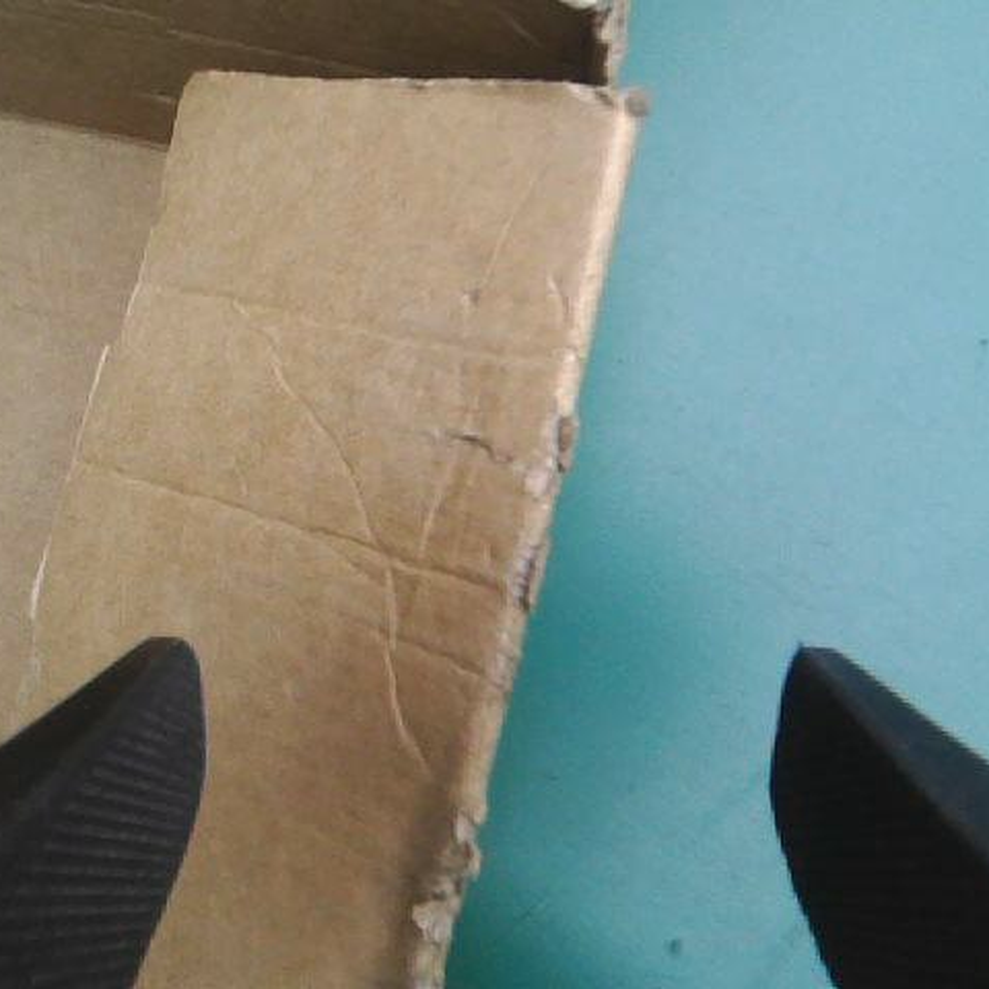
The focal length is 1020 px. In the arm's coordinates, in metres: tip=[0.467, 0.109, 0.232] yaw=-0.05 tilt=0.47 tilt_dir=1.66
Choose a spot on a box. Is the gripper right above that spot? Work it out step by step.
Box: at (89, 297)
Spot straight below the gripper: (517, 626)
Gap right in the image: about -0.121 m
Gap up in the image: about 0.088 m
Image right, in the arm's axes = (cos(yaw), sin(yaw)) = (cos(-0.05), sin(-0.05)) = (0.999, -0.050)
Image up, in the arm's axes = (-sin(yaw), cos(yaw)) = (0.050, 0.999)
Move = gap right * image right + gap up * image up = -0.121 * (0.999, -0.050) + 0.088 * (0.050, 0.999) = (-0.116, 0.094) m
Goal = tip + move = (0.467, 0.109) + (-0.116, 0.094) = (0.351, 0.203) m
Length of the move = sqrt((-0.116)^2 + 0.094^2) = 0.149 m
Lined up (within 0.02 m)? 0.149 >= 0.02, so no
